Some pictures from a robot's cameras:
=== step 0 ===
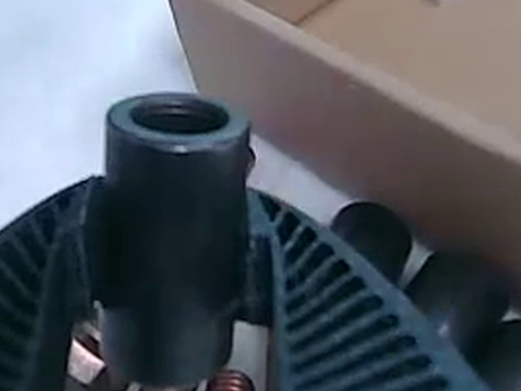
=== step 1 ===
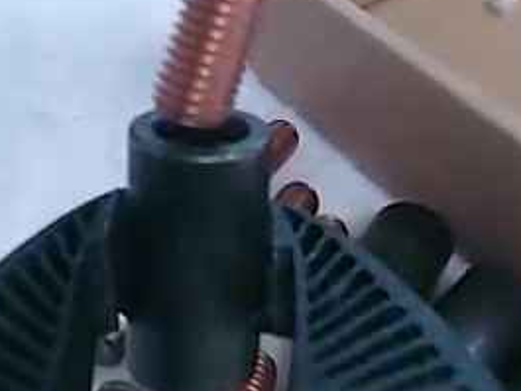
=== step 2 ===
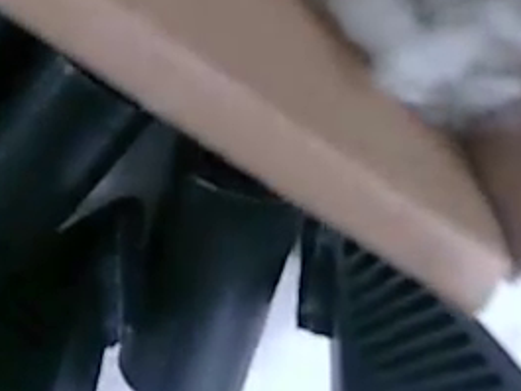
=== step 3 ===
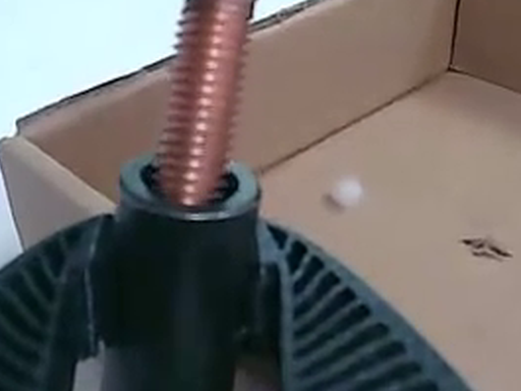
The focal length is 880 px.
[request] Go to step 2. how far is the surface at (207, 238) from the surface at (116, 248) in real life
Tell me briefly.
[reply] My estimate is 0.5 in.
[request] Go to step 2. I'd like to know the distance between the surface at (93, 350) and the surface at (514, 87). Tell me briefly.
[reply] 2.3 in
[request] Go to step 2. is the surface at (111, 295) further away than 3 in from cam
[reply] yep
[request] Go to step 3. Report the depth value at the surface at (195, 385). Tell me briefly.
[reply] Somewhere near 4.7 in.
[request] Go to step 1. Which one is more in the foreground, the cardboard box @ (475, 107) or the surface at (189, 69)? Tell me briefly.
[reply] The closer one is the surface at (189, 69).
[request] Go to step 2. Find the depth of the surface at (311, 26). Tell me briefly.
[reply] Its depth is about 3.9 in.
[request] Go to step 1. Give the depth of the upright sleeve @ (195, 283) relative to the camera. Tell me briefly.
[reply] That's 4.6 in.
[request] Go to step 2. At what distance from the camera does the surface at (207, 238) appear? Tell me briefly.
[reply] It's 4.3 in away.
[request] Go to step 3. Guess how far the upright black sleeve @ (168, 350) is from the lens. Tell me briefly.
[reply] Maybe 4.6 in.
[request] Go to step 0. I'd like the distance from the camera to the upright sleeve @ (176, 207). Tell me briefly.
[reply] The upright sleeve @ (176, 207) sits about 4.7 in away.
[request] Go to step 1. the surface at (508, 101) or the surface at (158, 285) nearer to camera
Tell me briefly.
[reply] That would be the surface at (158, 285).
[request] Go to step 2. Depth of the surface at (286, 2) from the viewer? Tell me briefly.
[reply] Depth: 3.9 in.
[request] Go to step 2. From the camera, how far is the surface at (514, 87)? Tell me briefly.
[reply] I'd say 3.6 in.
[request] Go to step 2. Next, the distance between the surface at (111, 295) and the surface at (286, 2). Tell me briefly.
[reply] Straight line: 1.7 in.
